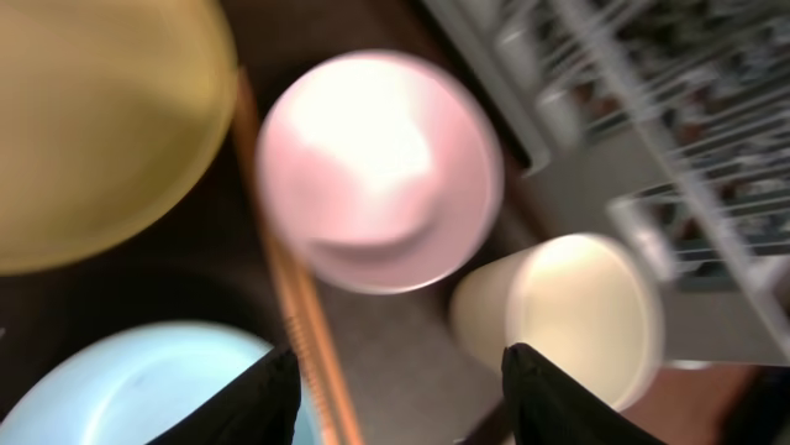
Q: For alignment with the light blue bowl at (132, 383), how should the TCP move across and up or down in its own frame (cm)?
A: 12.3 cm to the left; 7.7 cm down
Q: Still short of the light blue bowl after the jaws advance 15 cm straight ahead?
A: no
